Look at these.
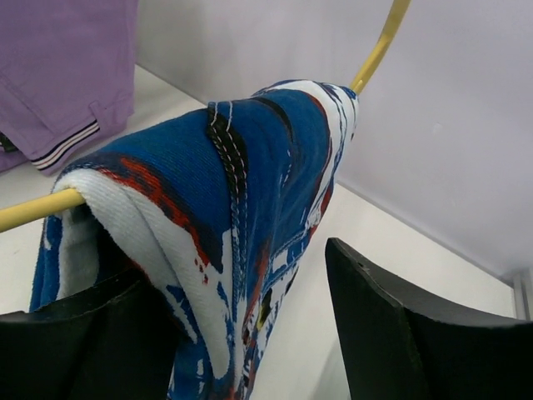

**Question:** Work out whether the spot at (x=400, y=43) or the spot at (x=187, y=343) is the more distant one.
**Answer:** the spot at (x=400, y=43)

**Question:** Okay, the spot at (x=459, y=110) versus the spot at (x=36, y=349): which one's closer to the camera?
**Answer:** the spot at (x=36, y=349)

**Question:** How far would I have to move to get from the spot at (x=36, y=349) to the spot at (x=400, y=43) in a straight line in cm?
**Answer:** 54.9 centimetres

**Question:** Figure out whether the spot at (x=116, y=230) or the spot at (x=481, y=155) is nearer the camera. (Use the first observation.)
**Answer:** the spot at (x=116, y=230)

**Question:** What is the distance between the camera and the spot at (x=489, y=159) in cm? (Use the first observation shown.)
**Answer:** 50.4 centimetres

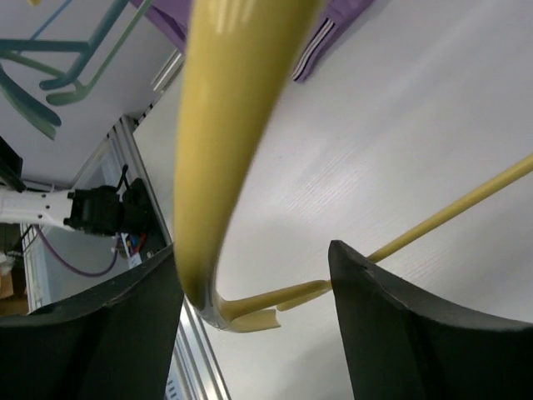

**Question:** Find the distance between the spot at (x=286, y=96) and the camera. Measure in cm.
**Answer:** 52.7 centimetres

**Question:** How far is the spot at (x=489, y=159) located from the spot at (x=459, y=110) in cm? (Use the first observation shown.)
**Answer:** 9.3 centimetres

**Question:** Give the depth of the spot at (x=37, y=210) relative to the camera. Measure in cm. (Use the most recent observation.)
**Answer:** 53.4 centimetres

